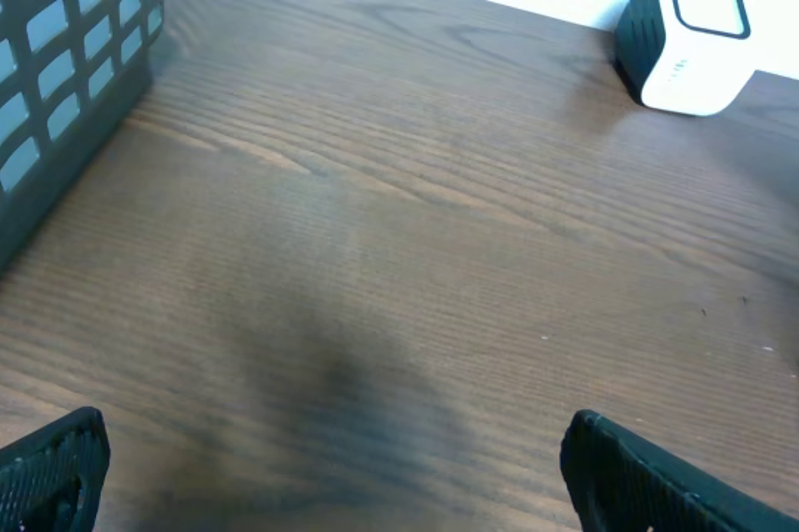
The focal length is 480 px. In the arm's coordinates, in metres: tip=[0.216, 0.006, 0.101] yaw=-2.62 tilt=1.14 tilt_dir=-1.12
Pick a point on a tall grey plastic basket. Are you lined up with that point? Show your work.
Tall grey plastic basket: at (0, 82)
Where the gripper would land if lowered straight down: below the image
Error right in the image ≈ -0.118 m
Error up in the image ≈ 0.126 m
Image right, in the arm's axes = (cos(yaw), sin(yaw)) = (cos(-2.62), sin(-2.62)) = (-0.867, -0.498)
Image up, in the arm's axes = (-sin(yaw), cos(yaw)) = (0.498, -0.867)
Move = error right · image right + error up · image up = -0.118 · (-0.867, -0.498) + 0.126 · (0.498, -0.867) = (0.165, -0.050) m
Target = tip + move = (0.216, 0.006) + (0.165, -0.050) = (0.381, -0.044) m
Distance to move = √(0.165² + (-0.050)²) = 0.172 m
Lined up (within 0.02 m)? 0.172 ≥ 0.02, so no
